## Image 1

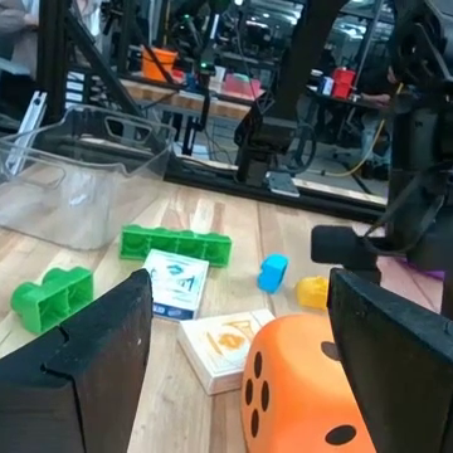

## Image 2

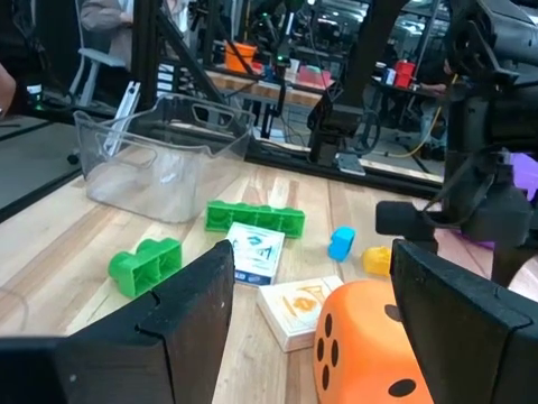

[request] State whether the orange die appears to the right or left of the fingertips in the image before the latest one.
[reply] right
